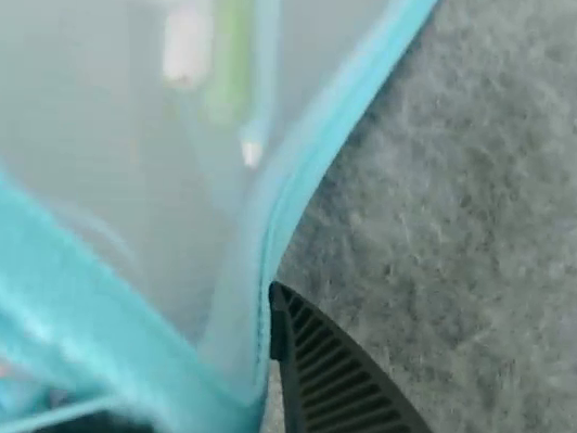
### I need to know: is the point at (485, 166) nearer the camera than the green pen seen at (232, 46) is? (Y/N)
N

### Work out how far the pouch seen at (82, 127) is from the camera's viewpoint. (Unit: inches)
6.3

### How far is the point at (40, 96) from where the picture was taken (inches)?
6.3

